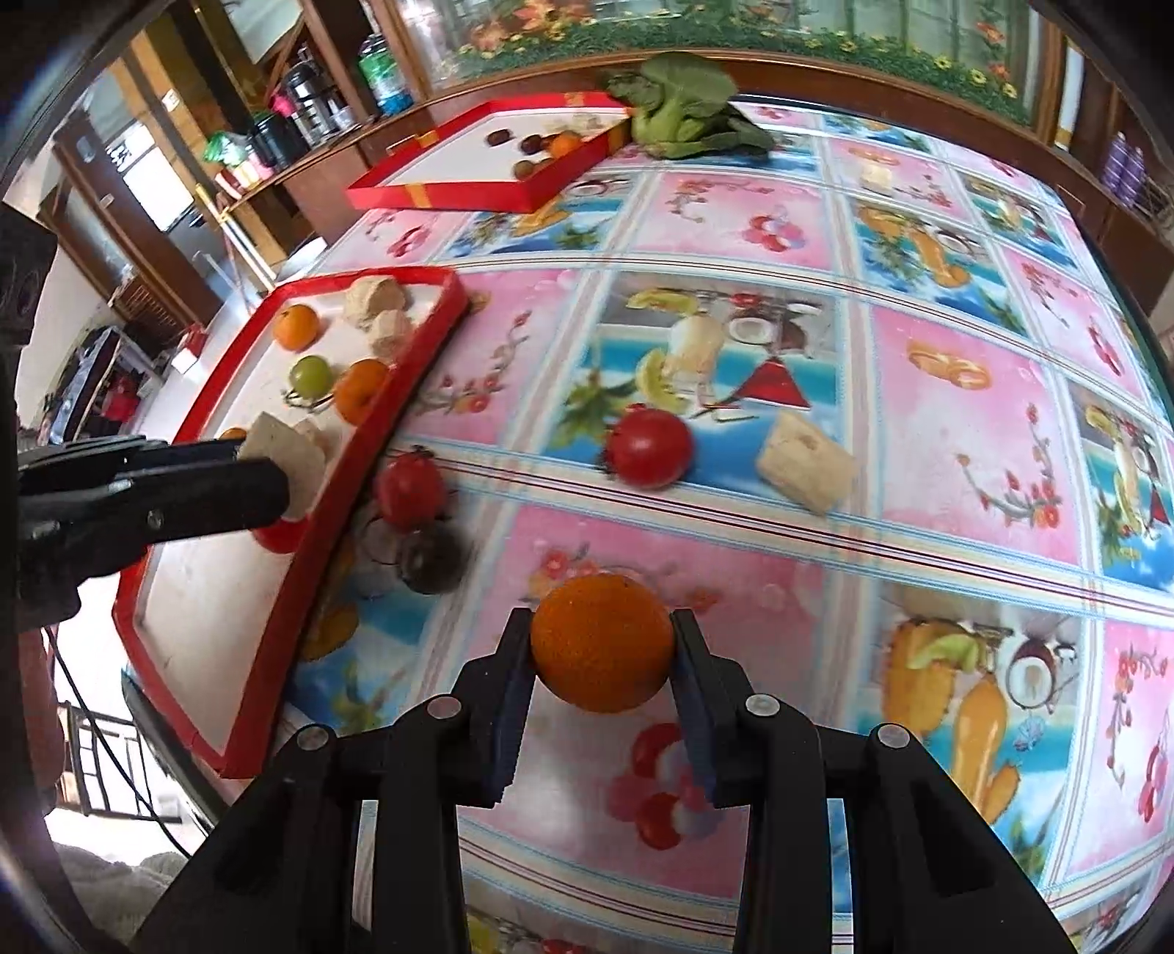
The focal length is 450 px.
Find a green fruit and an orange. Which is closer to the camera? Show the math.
Green fruit: pixel (312, 379), depth ≈ 22.4 cm
Orange: pixel (601, 634), depth ≈ 9.9 cm
Depths: 9.9 < 22.4
Closer to the camera: orange
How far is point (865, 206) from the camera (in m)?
0.241
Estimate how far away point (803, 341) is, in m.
0.194
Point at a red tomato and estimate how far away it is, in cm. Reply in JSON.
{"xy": [409, 488], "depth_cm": 17.0}
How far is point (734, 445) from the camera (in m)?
0.179
